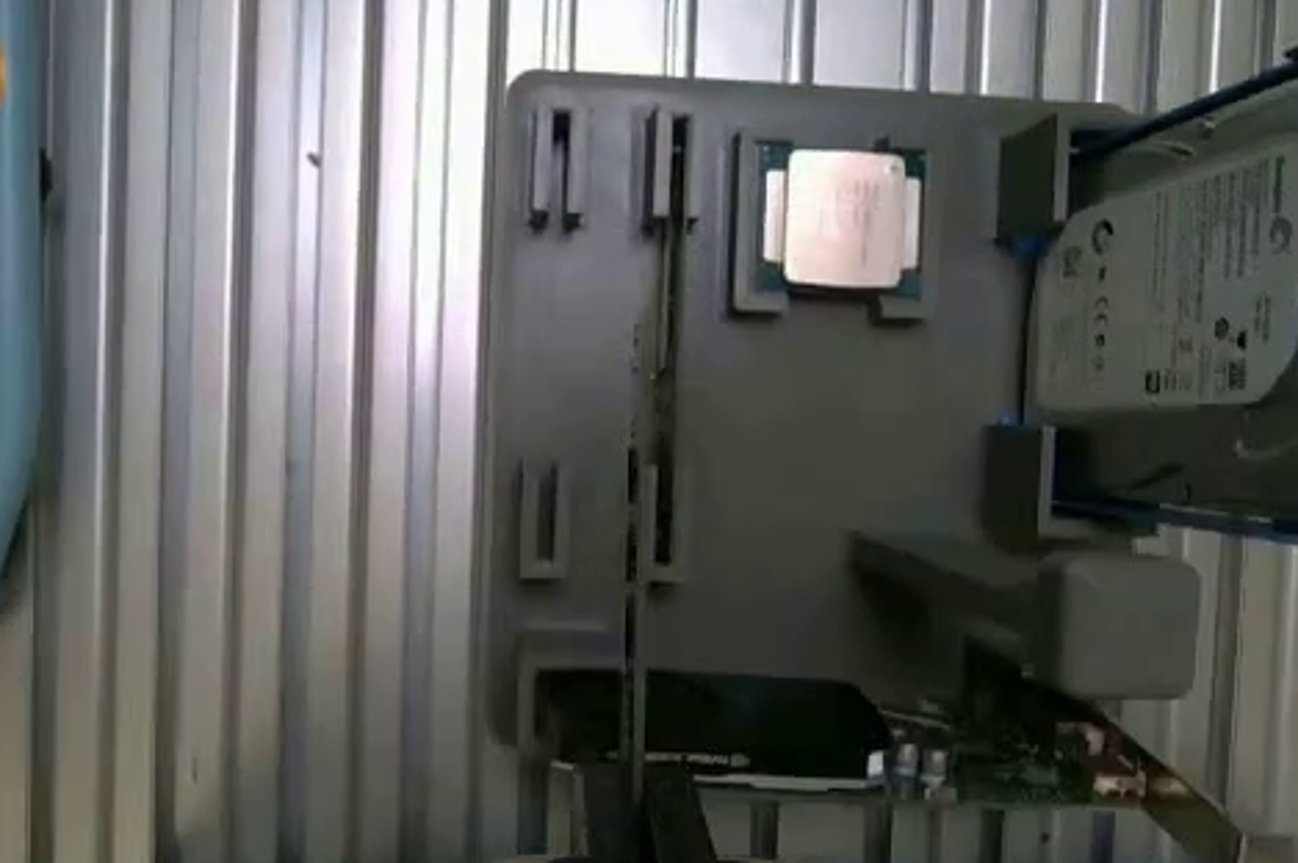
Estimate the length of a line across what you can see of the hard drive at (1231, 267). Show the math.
Real size ≈ 10.6 cm
Endpoints: (1231, 92), (1231, 526)
Size in the image = 526 - 92 = 434 px
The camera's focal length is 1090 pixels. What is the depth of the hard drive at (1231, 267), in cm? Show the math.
Distance from the camera = focal length · real size / size in the image = 1090 · 10.6 / 434 = 26.6 cm
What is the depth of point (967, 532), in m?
0.359
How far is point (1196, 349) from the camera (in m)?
0.270
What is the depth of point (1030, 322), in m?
0.349
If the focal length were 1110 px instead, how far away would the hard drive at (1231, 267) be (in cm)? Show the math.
Distance from the camera = focal length · real size / size in the image = 1110 · 10.6 / 434 = 27.1 cm
